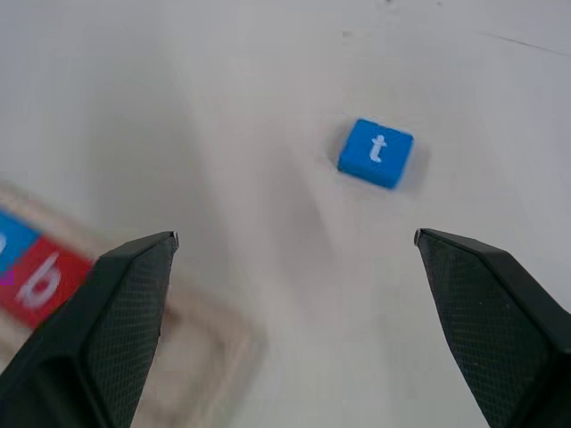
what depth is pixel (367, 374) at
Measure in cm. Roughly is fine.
14 centimetres
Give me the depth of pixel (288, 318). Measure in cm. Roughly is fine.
15 centimetres
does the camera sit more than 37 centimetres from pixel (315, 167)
Nope
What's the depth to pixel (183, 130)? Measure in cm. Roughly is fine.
20 centimetres
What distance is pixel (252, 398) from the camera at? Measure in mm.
136 millimetres
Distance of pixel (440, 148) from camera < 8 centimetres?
Nope
